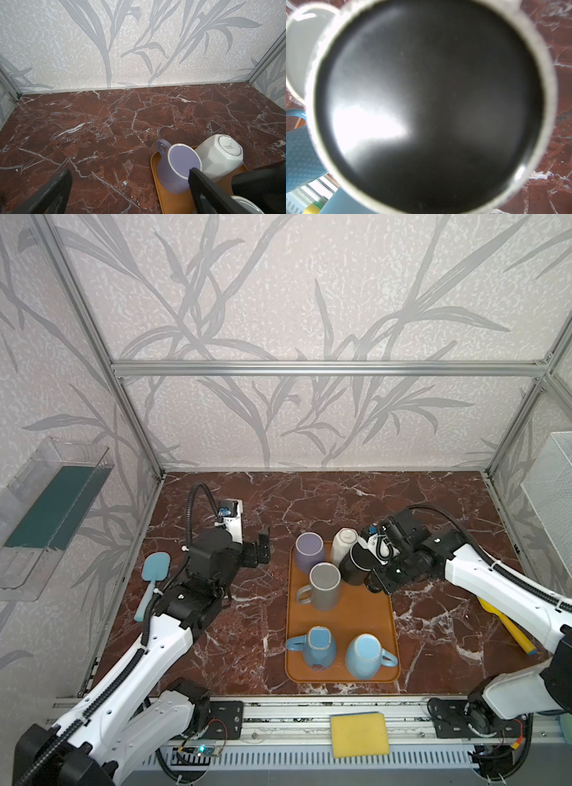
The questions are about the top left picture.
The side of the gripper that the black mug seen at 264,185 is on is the right.
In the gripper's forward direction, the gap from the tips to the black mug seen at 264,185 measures 2.4 inches.
